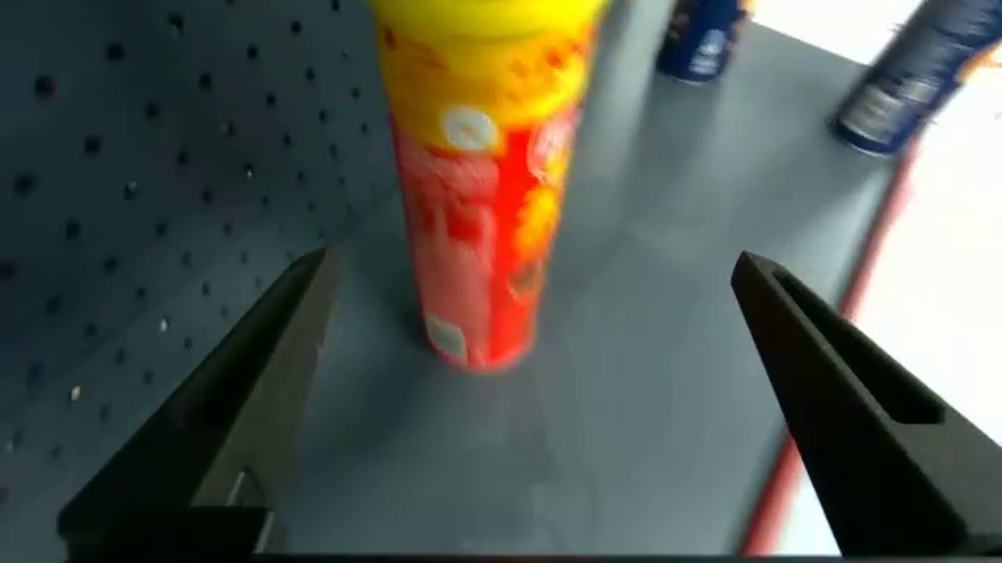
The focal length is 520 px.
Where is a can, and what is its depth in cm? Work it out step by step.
Location: (944, 46)
Edges: (890, 44), (951, 95)
Apparent span = √((951 − 890)² + (95 − 44)²) = 80 px
Actual span ≈ 5.6 cm
Distance from the camera = focal length × actual span ÷ apparent span = 520 × 5.6 ÷ 80 = 36.4 cm
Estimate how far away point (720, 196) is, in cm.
37.7
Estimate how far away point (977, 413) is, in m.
0.290
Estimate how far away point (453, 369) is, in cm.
29.4
